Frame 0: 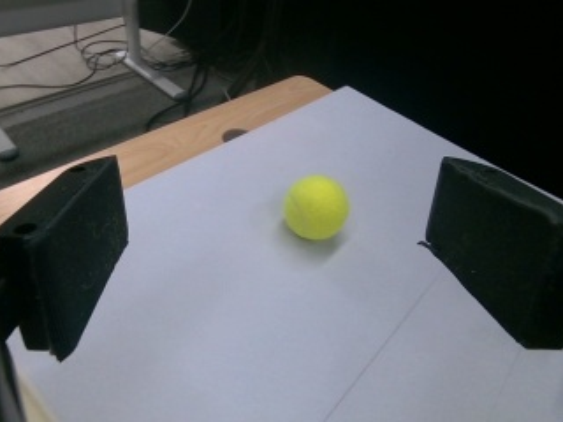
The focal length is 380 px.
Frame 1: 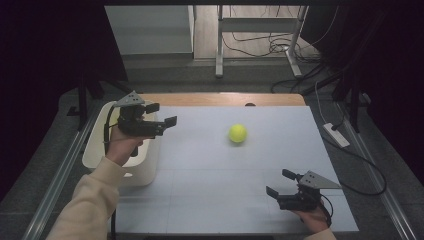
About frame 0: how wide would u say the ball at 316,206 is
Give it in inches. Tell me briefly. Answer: Around 2.5 inches across.
